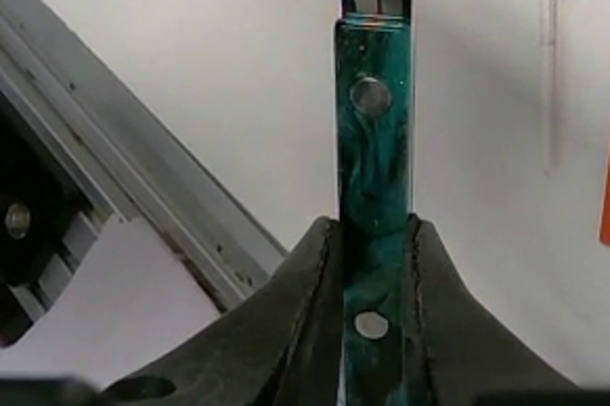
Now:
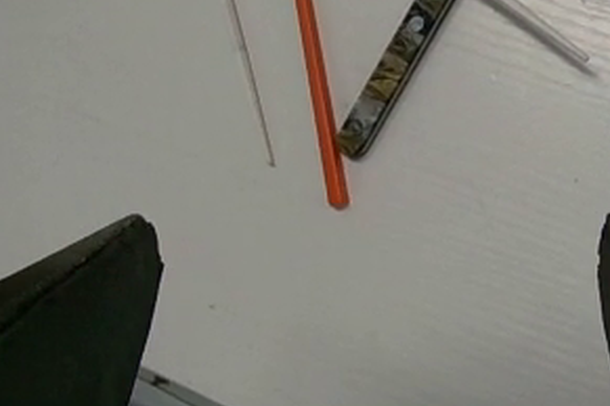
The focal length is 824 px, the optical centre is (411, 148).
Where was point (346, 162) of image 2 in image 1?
out of view
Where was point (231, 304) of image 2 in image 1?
hidden
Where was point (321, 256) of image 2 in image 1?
[572, 285]
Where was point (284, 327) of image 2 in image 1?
hidden
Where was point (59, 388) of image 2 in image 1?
on the gripper
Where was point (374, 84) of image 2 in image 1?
out of view
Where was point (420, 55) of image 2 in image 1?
out of view
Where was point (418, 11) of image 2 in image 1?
out of view
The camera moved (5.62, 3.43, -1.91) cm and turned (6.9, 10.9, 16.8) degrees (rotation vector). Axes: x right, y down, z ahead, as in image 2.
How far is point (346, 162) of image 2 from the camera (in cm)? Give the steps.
In image 1: out of view, so can't triangulate
Depth ≈ 32.8 cm
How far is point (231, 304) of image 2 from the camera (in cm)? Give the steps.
In image 1: hidden, so can't triangulate
Depth ≈ 34.1 cm
